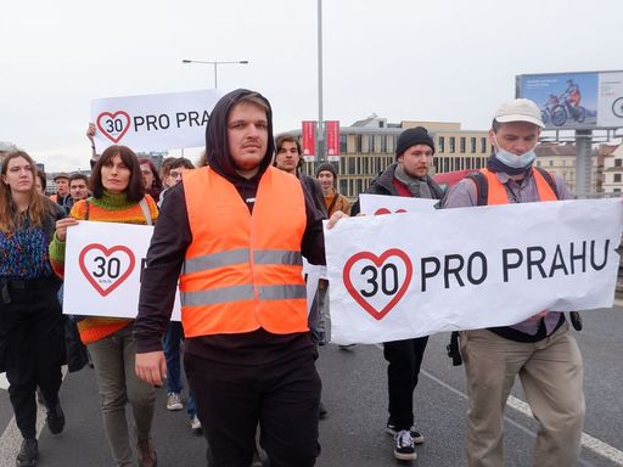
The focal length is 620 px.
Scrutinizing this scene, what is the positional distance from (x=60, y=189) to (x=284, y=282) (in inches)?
271

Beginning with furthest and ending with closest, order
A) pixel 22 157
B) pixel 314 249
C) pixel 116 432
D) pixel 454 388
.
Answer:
1. pixel 454 388
2. pixel 22 157
3. pixel 116 432
4. pixel 314 249

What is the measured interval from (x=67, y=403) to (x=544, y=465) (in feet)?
13.6

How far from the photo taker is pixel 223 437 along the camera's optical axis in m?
2.45

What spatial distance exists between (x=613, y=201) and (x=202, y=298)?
221 centimetres

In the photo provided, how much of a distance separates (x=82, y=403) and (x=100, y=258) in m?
2.11

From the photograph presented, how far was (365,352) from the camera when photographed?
6826mm

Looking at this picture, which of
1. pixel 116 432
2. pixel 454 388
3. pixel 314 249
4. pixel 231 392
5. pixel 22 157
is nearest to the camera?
pixel 231 392

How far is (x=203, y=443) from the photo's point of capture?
434 cm

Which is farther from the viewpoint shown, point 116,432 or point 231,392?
point 116,432

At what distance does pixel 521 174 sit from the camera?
124 inches

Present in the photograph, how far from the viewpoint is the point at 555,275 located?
3107 mm

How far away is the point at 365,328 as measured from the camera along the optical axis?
9.96 feet

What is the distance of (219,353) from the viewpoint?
2.41 meters

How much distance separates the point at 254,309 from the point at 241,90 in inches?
35.7

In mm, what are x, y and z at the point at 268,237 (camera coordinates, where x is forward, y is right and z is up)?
(2469, -173, -17)

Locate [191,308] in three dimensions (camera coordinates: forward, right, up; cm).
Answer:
(247, -48, -30)

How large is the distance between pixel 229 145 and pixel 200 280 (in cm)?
56

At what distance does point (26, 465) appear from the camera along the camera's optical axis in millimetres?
4041

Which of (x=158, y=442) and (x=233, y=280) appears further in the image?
(x=158, y=442)

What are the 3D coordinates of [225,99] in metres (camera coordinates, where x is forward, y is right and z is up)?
(2.52, -0.35, 0.55)

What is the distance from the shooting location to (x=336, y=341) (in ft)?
9.82

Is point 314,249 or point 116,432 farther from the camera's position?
point 116,432
